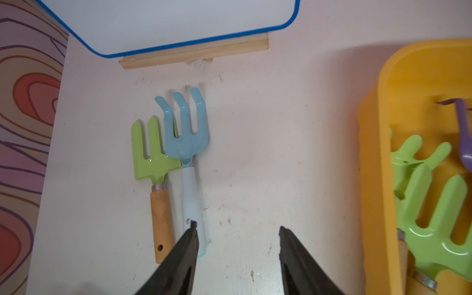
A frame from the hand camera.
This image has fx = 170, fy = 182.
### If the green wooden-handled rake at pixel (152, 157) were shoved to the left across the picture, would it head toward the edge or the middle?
The edge

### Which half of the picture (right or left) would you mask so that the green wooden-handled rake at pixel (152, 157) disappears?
Left

